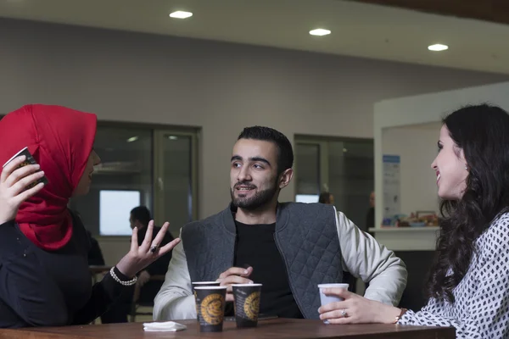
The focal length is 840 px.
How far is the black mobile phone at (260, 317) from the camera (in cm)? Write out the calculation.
Edge pixels: (224, 318), (277, 318)
Physical size across the line of sight ≈ 15.6 cm
Size in the image = 277 − 224 = 53 px
Distance = focal length × physical size / size in the image = 840 × 15.6 / 53 = 247.2 cm
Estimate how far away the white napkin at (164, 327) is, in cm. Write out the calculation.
Edge pixels: (143, 326), (186, 326)
Physical size across the line of sight ≈ 10.6 cm
Size in the image = 186 − 143 = 43 px
Distance = focal length × physical size / size in the image = 840 × 10.6 / 43 = 207.1 cm
